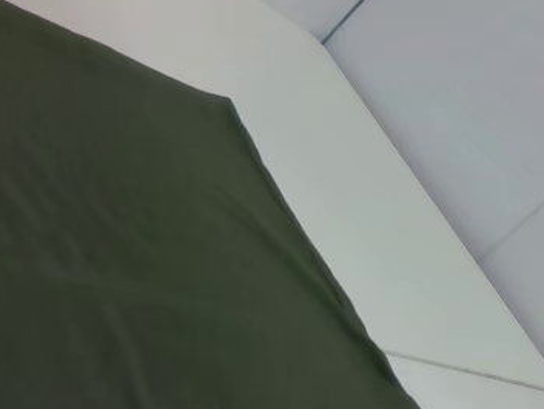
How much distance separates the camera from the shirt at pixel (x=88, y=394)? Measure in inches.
15.9 in
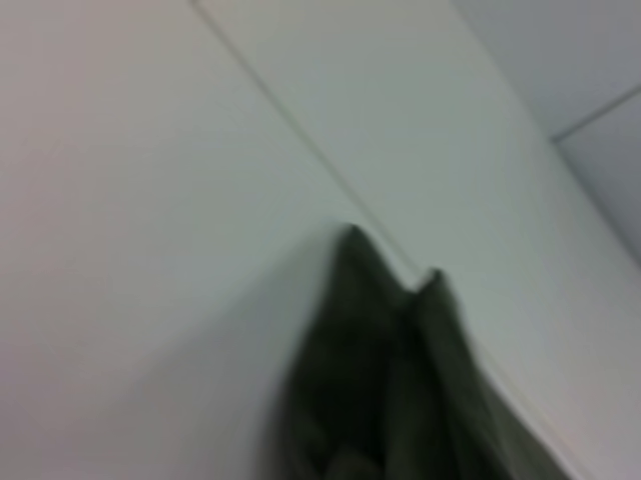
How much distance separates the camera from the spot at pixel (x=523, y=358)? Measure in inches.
16.6 in
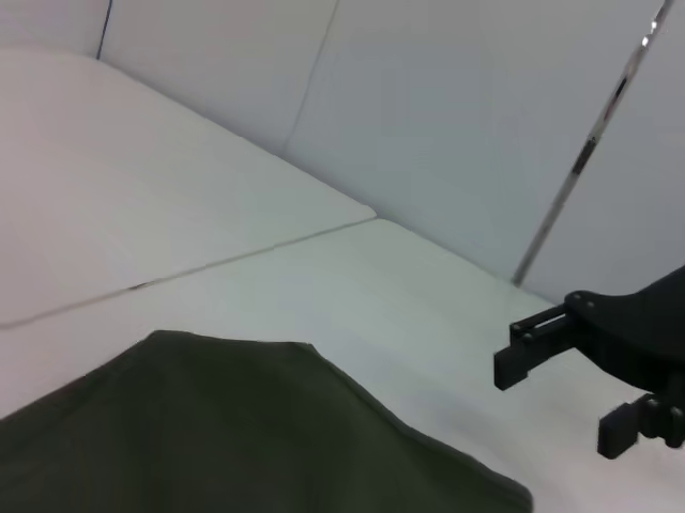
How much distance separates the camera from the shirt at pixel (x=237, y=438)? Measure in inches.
15.1 in
